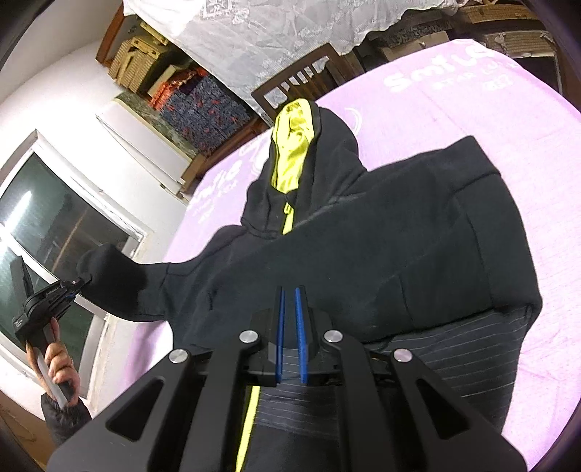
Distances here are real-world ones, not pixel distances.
- est. distance pixel column 334, row 145 to pixel column 144, row 334: 50.8 centimeters
- pixel column 281, row 88 / pixel column 223, row 100 distance: 57.8 centimeters
- distance from camera to pixel column 334, row 145: 25.9 centimeters
- camera range to pixel column 144, row 334: 38.3 centimeters
